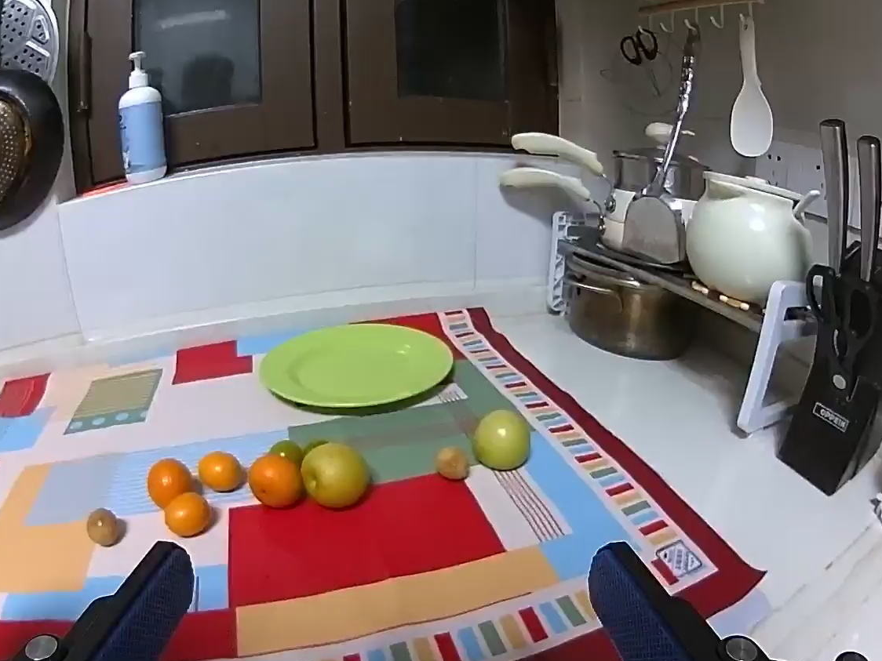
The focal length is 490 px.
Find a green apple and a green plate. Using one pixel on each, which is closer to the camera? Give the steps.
Green apple: at (503, 436), depth ≈ 37.9 cm
Green plate: at (346, 365), depth ≈ 57.5 cm
Comparison: 37.9 < 57.5
Answer: green apple
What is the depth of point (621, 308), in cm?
57.0
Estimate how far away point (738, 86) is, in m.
0.39
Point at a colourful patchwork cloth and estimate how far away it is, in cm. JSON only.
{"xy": [416, 613], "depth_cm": 27.1}
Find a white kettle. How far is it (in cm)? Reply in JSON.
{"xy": [747, 234], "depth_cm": 36.3}
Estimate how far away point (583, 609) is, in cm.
26.3
